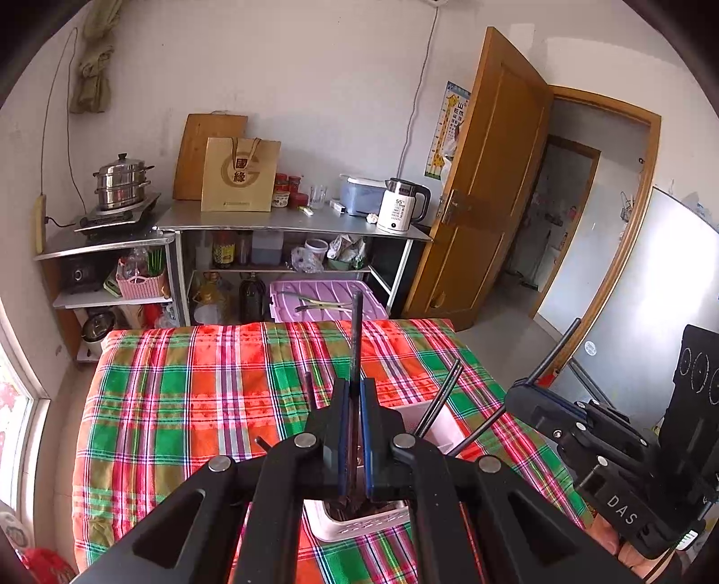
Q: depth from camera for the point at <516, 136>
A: 44.1 in.
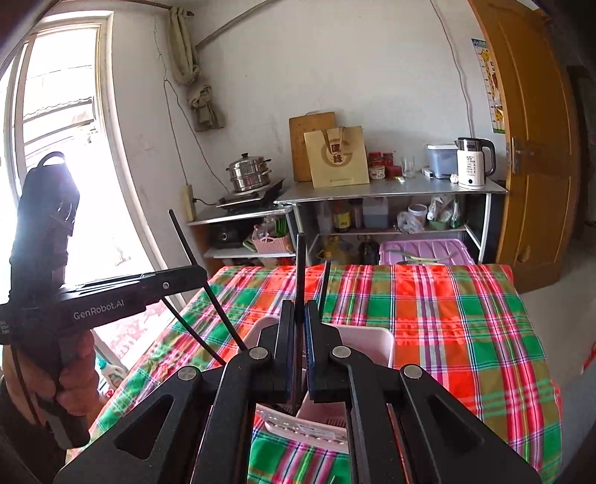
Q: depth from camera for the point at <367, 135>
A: 49.6 in.
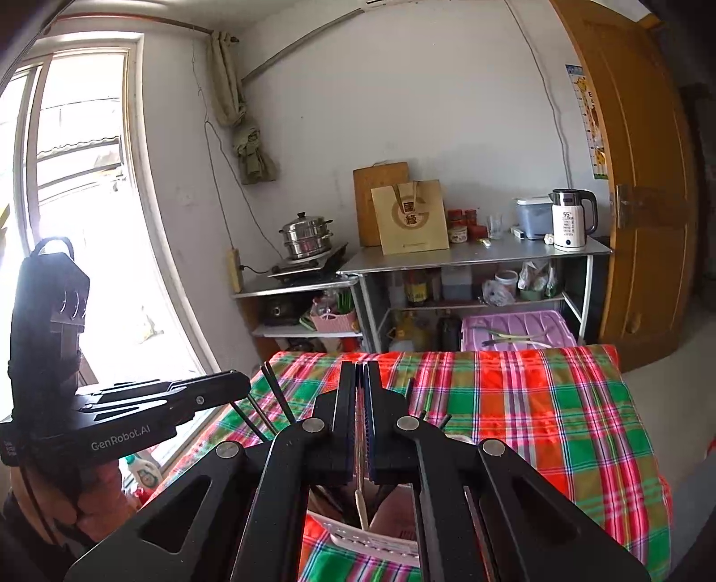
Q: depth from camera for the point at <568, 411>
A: 12.1 in.
